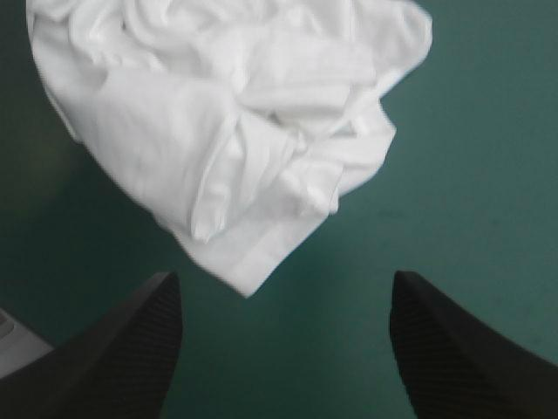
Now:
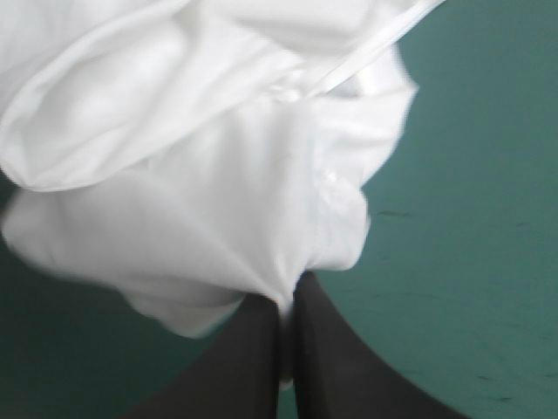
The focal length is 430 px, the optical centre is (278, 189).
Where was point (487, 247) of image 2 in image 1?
[462, 252]
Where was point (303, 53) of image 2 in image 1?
[318, 113]
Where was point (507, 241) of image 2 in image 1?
[479, 248]
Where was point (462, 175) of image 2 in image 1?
[440, 198]
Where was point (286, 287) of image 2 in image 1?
moved
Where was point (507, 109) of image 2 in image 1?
[474, 149]
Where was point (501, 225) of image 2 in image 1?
[473, 236]
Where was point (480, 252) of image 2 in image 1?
[457, 256]
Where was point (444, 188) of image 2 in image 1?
[426, 207]
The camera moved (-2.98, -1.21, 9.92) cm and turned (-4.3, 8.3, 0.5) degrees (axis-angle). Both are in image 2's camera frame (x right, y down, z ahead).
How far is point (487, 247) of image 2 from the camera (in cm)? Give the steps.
Same point in image 1: (462, 252)
Lens distortion: small
Corrected for the turn = (462, 252) rotated by (4.3, -8.3, -0.5) degrees = (391, 216)
Parallax in x = 391 - 487 = -96 px
Pixels from centre = 391 - 278 = 113 px
Depth = (focal length * move right - pixels from centre * move ahead) / parallax = (430 * (-2.98) - 113 * 9.92) / (-96) = (-1281.4 - 1120.96) / (-96) = -2402.36 / (-96) = 25.0 cm
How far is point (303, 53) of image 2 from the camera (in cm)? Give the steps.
Same point in image 1: (318, 113)
Lens distortion: small
Corrected for the turn = (318, 113) rotated by (4.3, -8.3, -0.5) degrees = (255, 79)
Parallax in x = 255 - 303 = -48 px
Pixels from centre = 255 - 278 = -23 px
Depth = (focal length * move right - pixels from centre * move ahead) / parallax = (430 * (-2.98) - (-23) * 9.92) / (-48) = (-1281.4 - (-228.16)) / (-48) = -1053.24 / (-48) = 21.9 cm
